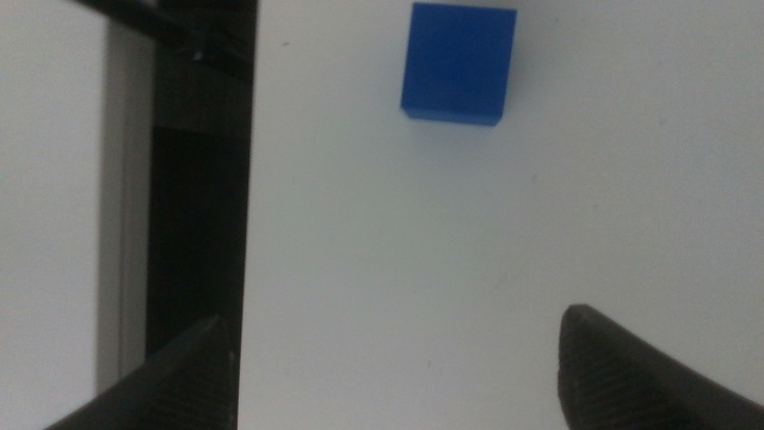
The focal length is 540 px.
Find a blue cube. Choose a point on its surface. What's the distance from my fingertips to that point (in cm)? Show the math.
Where the fingertips would meet: at (399, 356), depth ~ 11.9 cm
Blue cube: at (462, 35), depth ~ 24.6 cm
Ahead = object depth - fingertip depth = 24.6 - 11.9 = 12.7 cm
Right of the fingertips ~ 3.3 cm
Down from the fingertips ~ -11.3 cm
Total distance = sqrt(ahead**2 + right**2 + down**2) = sqrt(12.7**2 + 3.3**2 + (-11.3)**2) = 17.3 cm
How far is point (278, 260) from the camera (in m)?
0.309
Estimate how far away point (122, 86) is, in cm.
32.9
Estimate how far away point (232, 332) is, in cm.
35.6
